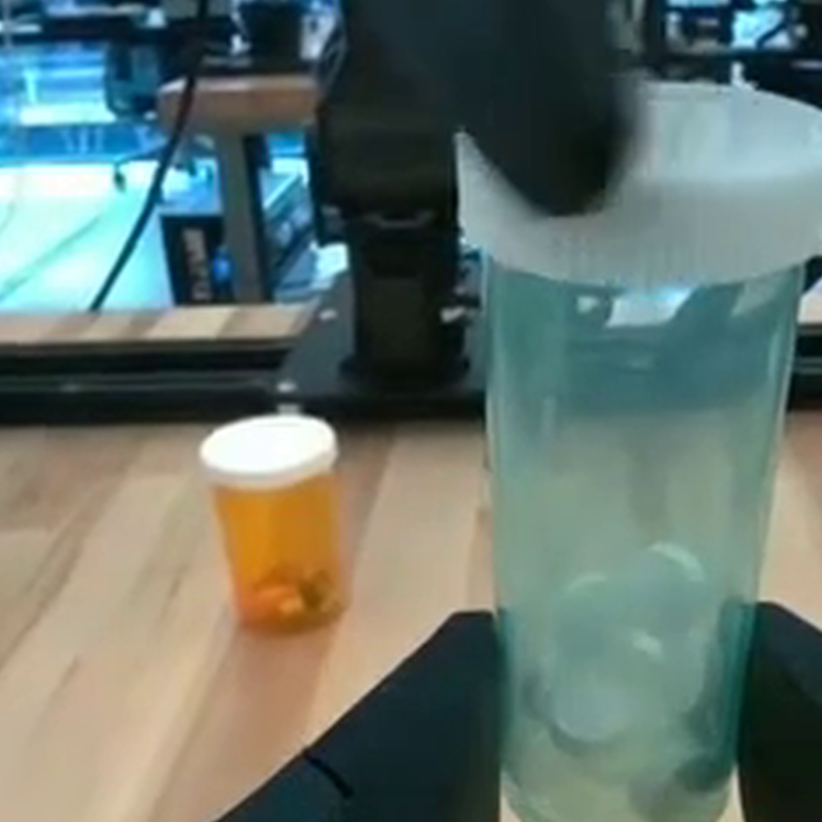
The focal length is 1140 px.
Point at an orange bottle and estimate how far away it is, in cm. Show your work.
Pixel: (264, 456)
Edge pixels: (265, 417), (281, 630)
Size in the image = √((281 − 265)² + (630 − 417)²) = 214 px
Real size ≈ 7.5 cm
Distance from the camera = focal length × real size / size in the image = 1140 × 7.5 / 214 = 40.0 cm
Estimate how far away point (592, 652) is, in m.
0.092
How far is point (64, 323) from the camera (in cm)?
68.6
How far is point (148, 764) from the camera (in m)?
0.339
